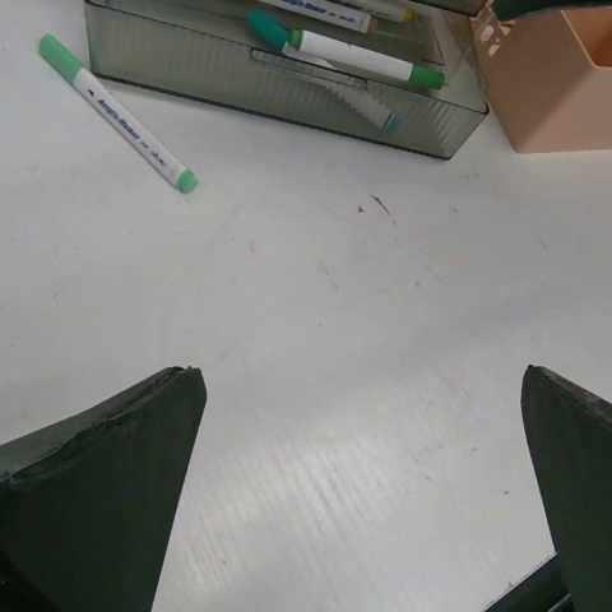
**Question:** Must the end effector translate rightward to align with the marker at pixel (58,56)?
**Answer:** nope

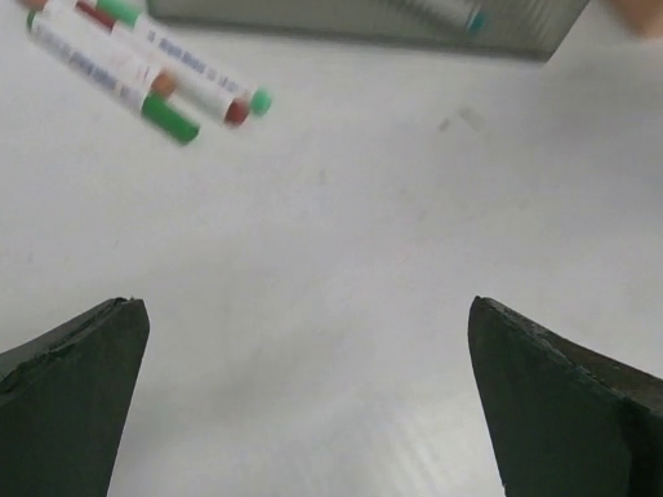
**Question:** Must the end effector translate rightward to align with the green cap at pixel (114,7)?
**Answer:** nope

